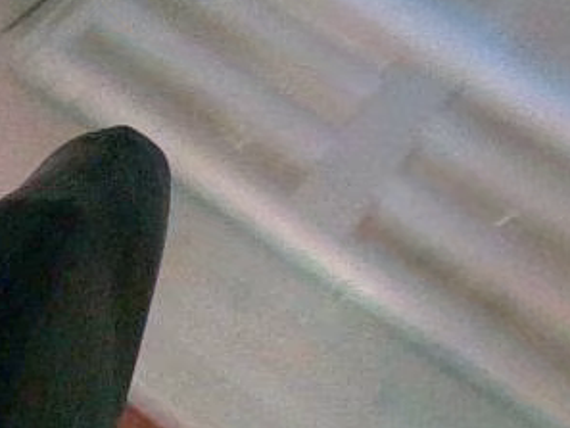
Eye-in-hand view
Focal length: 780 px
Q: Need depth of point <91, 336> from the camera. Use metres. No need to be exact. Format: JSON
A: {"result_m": 0.08}
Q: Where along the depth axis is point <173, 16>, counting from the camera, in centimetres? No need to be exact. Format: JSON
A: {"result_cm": 33}
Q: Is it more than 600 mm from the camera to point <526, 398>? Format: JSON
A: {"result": false}
